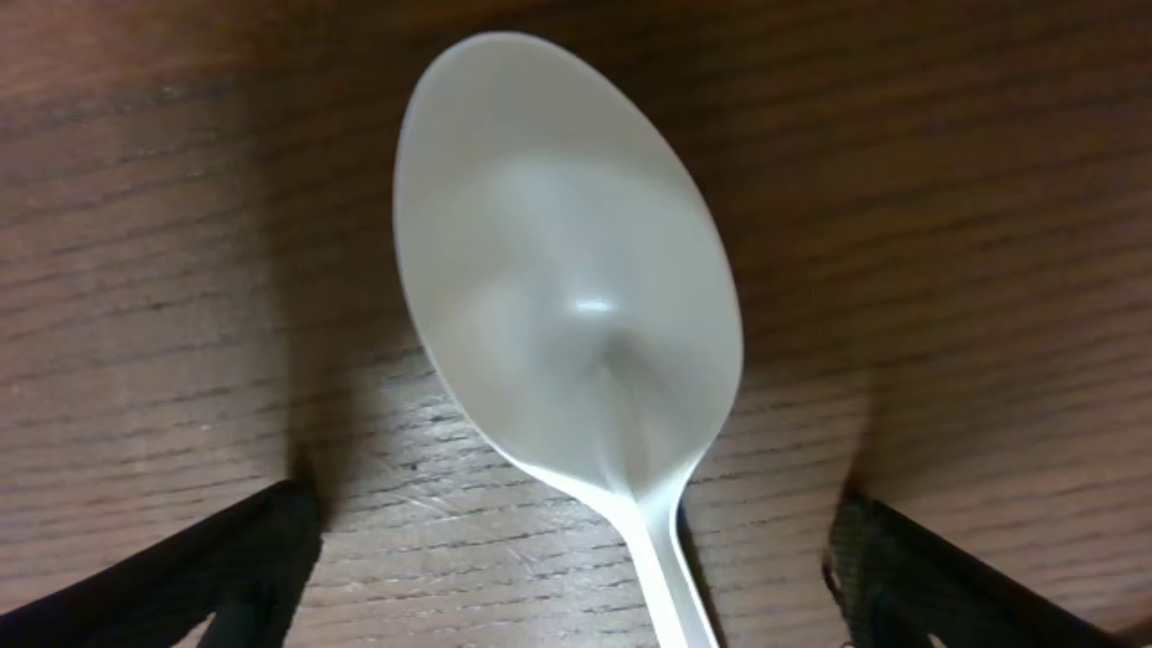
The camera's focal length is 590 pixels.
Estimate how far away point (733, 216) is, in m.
0.074
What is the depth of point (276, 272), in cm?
7.9
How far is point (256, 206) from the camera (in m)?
0.075
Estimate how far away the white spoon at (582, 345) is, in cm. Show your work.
True size ≈ 4.1 cm
Opposite edges: (466, 412), (725, 264)
Apparent size = sqrt((725 - 466)^2 + (412 - 264)^2) = 298 px
Distance = focal length * true size / apparent size = 590 * 4.1 / 298 = 8.1 cm
